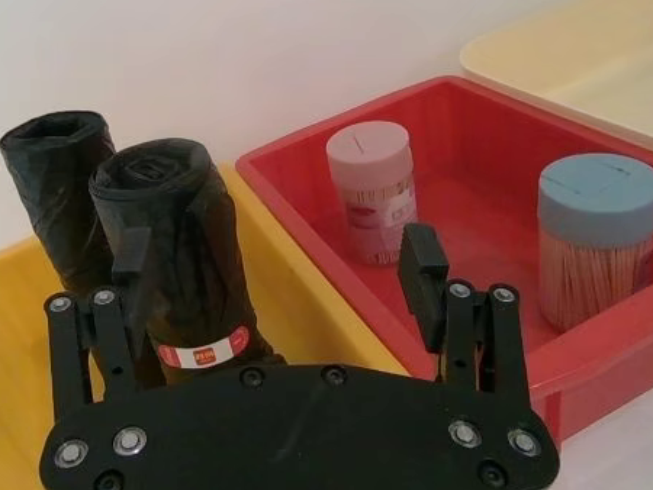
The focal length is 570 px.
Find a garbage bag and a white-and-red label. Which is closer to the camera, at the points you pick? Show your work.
Garbage bag: at (164, 186), depth: about 18.4 cm
White-and-red label: at (199, 357), depth: about 21.8 cm
Comparison: 18.4 < 21.8
Answer: garbage bag
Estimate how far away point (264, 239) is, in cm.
31.6
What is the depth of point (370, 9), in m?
0.477
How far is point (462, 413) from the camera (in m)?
0.112
